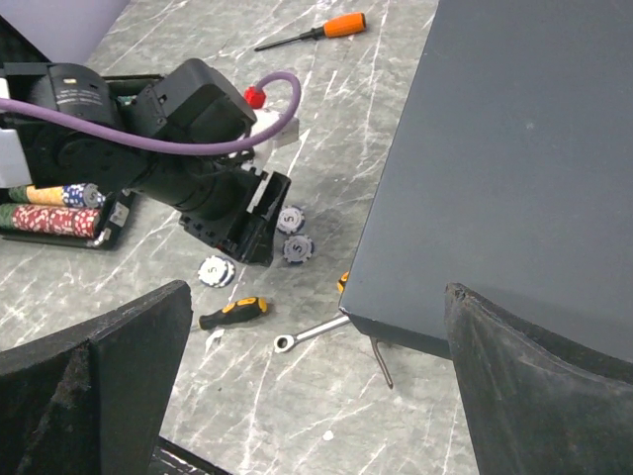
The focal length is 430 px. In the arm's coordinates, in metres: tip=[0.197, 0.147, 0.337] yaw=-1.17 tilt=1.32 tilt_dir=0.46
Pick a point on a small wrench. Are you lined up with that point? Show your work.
Small wrench: pixel (287, 341)
Where the gripper would land, going straight down: (405, 388)
Error right in the image ~ -0.130 m
Error up in the image ~ 0.054 m
Image right, in the arm's axes = (cos(yaw), sin(yaw)) = (cos(-1.17), sin(-1.17)) = (0.390, -0.921)
Image up, in the arm's axes = (-sin(yaw), cos(yaw)) = (0.921, 0.390)
Move = error right * image right + error up * image up = -0.130 * (0.390, -0.921) + 0.054 * (0.921, 0.390) = (-0.001, 0.141) m
New position = tip + move = (0.197, 0.147) + (-0.001, 0.141) = (0.196, 0.288) m
Distance to move = sqrt((-0.001)**2 + 0.141**2) = 0.141 m
Lined up (within 0.02 m)? 0.141 >= 0.02, so no
